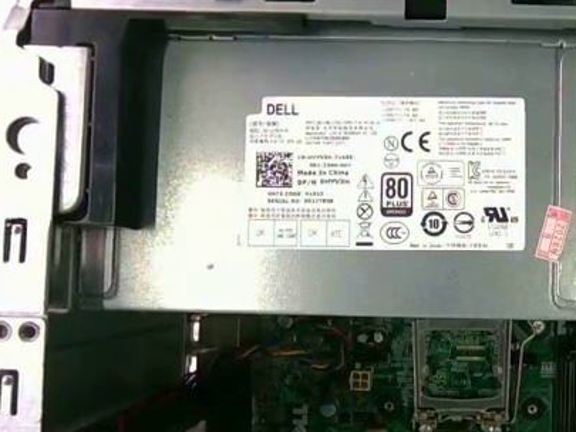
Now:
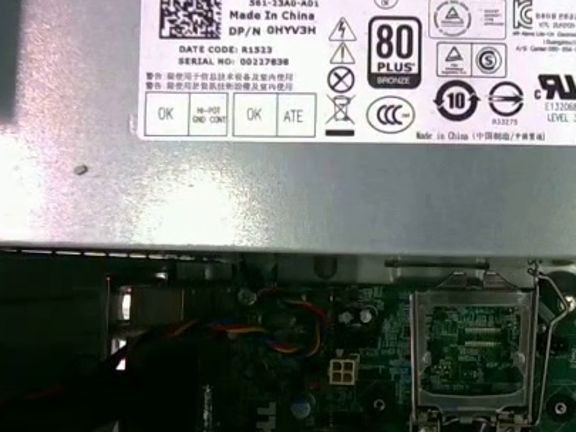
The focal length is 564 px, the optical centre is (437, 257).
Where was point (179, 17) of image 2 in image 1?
[268, 174]
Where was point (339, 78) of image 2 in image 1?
[363, 211]
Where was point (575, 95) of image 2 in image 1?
[506, 220]
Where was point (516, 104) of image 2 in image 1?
[470, 225]
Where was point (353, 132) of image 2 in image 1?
[372, 243]
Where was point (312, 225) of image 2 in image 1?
[347, 299]
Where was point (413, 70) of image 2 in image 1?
[407, 205]
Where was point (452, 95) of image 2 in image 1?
[431, 221]
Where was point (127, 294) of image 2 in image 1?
[196, 322]
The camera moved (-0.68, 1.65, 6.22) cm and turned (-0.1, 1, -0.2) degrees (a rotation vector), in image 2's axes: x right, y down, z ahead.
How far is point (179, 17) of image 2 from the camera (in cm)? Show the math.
Same point in image 1: (268, 174)
Lens distortion: small
With the camera's turn undone = (268, 174) rotated by (0.1, -1, 0.2) degrees = (257, 172)
Disparity in y = 172 − 17 = 155 px
Pixels from centre = 172 − 257 = -85 px
Depth = (focal length × move down − pixels from centre × move ahead) / disparity = (564 × 1.65 − (-85) × 6.22) / 155 = (930.6 − (-528.7)) / 155 = 1459.3 / 155 = 9.4 cm
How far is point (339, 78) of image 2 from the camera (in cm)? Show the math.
Same point in image 1: (363, 211)
Lens distortion: small
With the camera's turn undone = (363, 211) rotated by (0.1, -1, 0.2) degrees = (353, 210)
Disparity in y = 210 − 78 = 132 px
Pixels from centre = 210 − 257 = -47 px
Depth = (focal length × move down − pixels from centre × move ahead) / disparity = (564 × 1.65 − (-47) × 6.22) / 132 = (930.6 − (-292.34)) / 132 = 1222.94 / 132 = 9.3 cm
